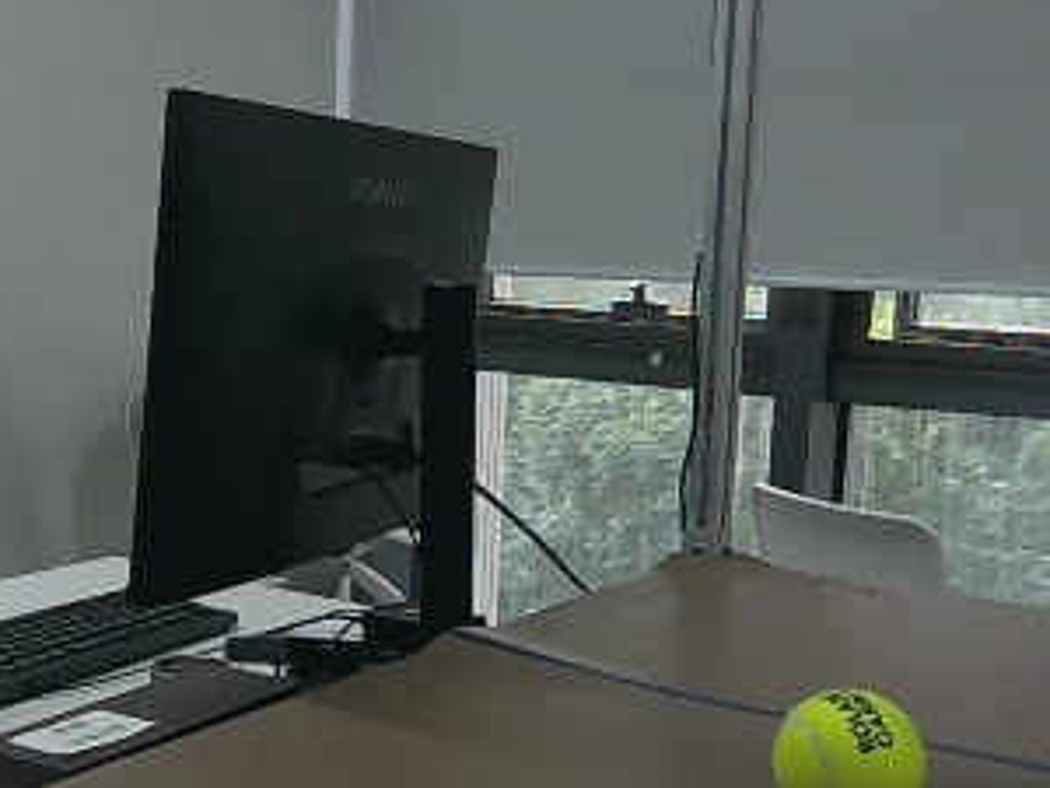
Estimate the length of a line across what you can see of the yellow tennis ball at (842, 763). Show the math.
Real span ≈ 6.8 cm
Opposite edges: (775, 763), (925, 763)
Span in pixels = 925 - 775 = 150 px
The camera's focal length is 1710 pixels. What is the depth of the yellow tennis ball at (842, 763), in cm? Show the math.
Depth = focal length · real span / span in pixels = 1710 · 6.8 / 150 = 77.5 cm
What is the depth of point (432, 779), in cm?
87.3
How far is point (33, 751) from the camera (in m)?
0.965
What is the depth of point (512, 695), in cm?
103.1
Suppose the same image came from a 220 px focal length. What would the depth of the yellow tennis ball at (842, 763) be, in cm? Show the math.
Depth = focal length · real span / span in pixels = 220 · 6.8 / 150 = 10.0 cm
